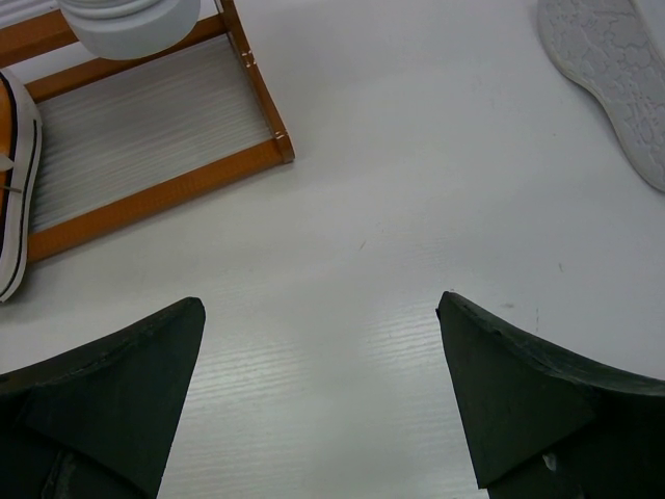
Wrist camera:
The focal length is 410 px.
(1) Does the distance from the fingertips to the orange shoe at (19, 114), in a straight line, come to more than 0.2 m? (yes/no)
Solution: Yes.
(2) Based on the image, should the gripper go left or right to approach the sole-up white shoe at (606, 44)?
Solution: right
